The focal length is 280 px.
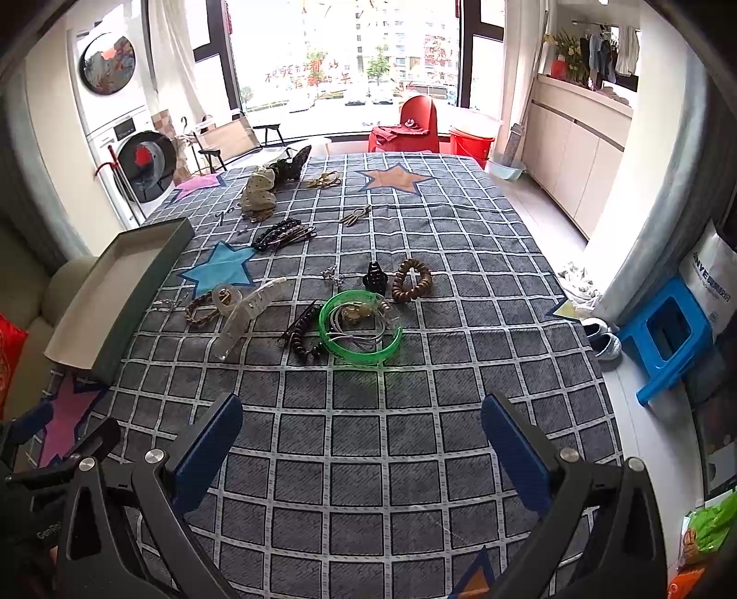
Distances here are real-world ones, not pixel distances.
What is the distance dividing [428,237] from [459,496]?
0.994 feet

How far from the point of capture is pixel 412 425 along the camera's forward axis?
8.23 inches

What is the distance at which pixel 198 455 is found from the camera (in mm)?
71

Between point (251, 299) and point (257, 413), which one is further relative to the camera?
point (251, 299)

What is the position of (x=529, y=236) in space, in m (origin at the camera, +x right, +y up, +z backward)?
(0.254, 0.118, -0.360)

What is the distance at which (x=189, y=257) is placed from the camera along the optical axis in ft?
1.212

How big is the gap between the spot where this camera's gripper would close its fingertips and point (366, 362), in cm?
10.7

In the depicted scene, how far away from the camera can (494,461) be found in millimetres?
183

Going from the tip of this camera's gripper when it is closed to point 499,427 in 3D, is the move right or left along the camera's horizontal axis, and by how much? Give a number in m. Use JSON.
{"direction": "right", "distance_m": 0.049}

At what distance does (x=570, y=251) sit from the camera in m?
1.185

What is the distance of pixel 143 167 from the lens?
1.241m

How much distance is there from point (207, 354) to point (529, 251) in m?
0.419

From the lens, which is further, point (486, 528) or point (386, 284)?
point (386, 284)

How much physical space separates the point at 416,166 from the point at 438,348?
0.436m

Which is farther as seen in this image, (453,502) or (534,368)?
(534,368)

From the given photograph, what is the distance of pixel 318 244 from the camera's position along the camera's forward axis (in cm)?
35.8

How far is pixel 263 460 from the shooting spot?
0.194 meters

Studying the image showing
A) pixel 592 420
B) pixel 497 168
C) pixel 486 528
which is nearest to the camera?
pixel 486 528

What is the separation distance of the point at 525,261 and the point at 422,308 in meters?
0.174

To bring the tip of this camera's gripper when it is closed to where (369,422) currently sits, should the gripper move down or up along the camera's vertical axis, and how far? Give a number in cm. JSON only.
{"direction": "down", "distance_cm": 4.9}

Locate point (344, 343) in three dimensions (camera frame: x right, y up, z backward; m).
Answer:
(-0.015, -0.026, -0.260)

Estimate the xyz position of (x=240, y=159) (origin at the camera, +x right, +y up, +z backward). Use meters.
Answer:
(-0.771, 1.000, -1.507)

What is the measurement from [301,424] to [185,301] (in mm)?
227

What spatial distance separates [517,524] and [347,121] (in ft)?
7.846

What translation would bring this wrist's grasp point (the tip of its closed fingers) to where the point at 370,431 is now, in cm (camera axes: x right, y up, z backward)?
(0.7, -5.5, -7.9)

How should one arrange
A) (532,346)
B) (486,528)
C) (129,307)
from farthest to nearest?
1. (129,307)
2. (532,346)
3. (486,528)

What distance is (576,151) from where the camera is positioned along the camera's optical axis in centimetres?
106.4
